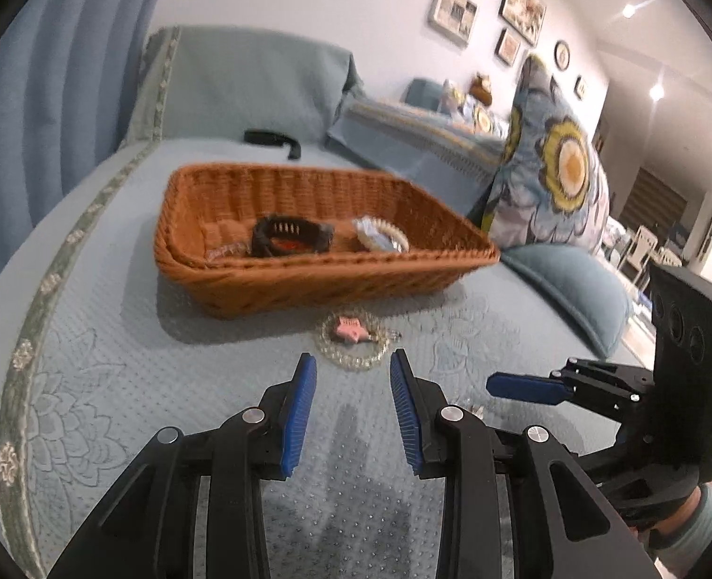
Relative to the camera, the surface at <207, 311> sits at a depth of 181 mm.
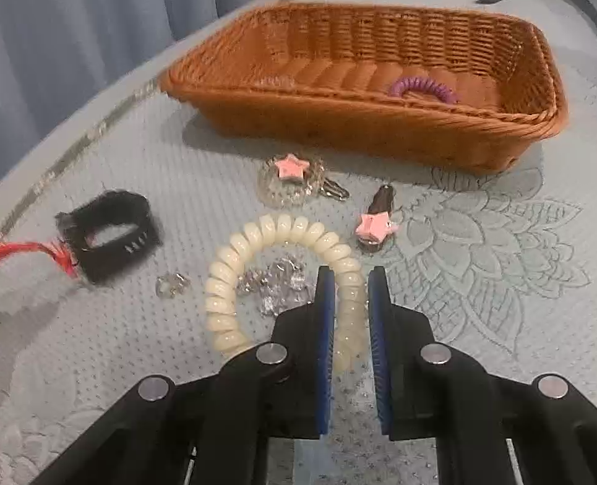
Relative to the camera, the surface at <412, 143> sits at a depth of 224 mm.
